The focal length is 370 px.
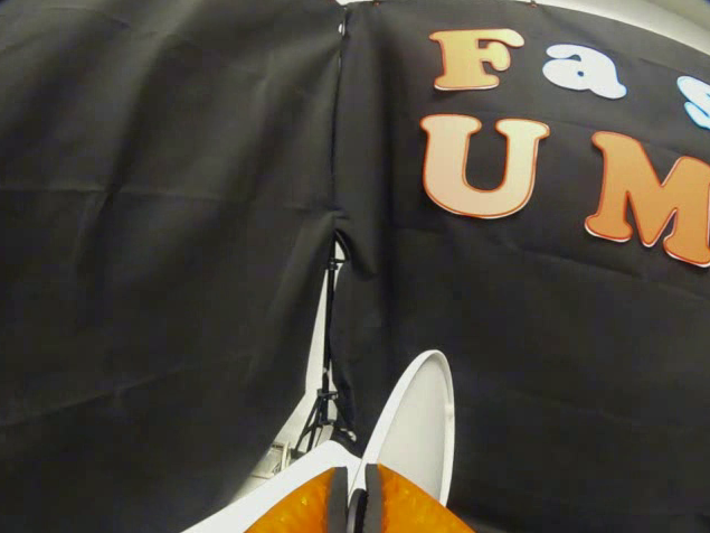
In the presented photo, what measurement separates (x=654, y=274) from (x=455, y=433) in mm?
803

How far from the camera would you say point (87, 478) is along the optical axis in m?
0.434

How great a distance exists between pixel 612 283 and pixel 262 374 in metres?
0.971

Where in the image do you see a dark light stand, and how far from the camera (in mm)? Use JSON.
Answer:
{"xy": [327, 398], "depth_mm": 1247}

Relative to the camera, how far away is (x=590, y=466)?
0.759m

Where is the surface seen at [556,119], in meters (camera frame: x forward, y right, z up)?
(0.846, 0.553, 0.503)

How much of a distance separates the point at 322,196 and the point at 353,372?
0.706 metres

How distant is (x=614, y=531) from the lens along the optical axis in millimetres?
665

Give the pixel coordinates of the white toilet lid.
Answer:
(419,430)

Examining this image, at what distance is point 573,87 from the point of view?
2.676 feet

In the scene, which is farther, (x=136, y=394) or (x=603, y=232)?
(x=603, y=232)

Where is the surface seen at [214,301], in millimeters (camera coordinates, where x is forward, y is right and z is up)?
(774, -314, -82)

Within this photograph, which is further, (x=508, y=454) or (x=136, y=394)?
(x=508, y=454)

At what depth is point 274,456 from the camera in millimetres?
1114

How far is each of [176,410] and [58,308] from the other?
1.228 ft

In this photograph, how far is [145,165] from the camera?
1.925ft

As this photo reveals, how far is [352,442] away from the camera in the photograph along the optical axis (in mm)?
1282

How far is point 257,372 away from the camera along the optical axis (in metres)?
0.910

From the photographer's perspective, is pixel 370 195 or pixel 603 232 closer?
pixel 603 232
